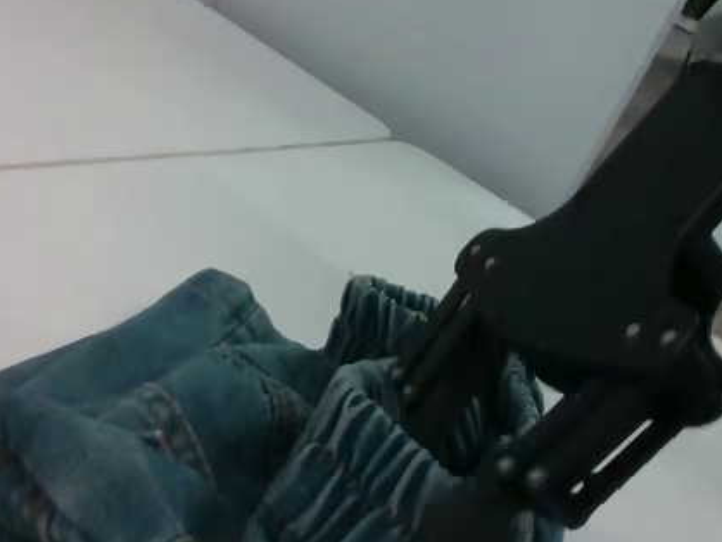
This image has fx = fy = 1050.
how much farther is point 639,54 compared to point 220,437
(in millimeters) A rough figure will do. 483 millimetres
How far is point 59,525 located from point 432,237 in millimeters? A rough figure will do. 447 millimetres
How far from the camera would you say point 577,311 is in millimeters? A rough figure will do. 281 millimetres
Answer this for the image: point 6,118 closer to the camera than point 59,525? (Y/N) N
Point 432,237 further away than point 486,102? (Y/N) N
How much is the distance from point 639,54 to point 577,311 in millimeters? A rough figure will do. 618 millimetres
